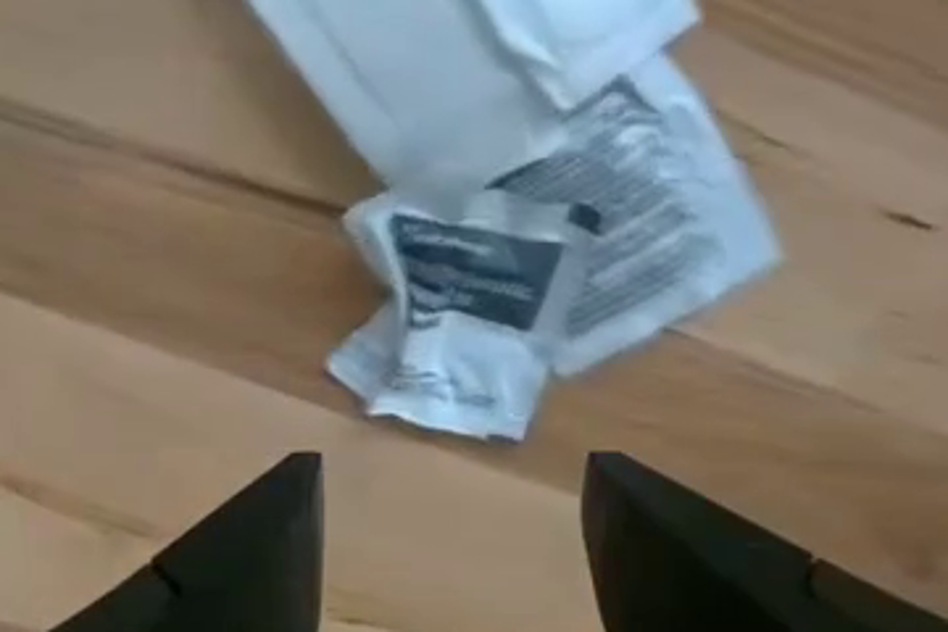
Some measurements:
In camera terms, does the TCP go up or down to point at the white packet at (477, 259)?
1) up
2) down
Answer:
1
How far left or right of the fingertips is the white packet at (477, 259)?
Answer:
Right by 0.7 centimetres
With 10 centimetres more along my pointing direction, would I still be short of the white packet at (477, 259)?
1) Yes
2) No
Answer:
2
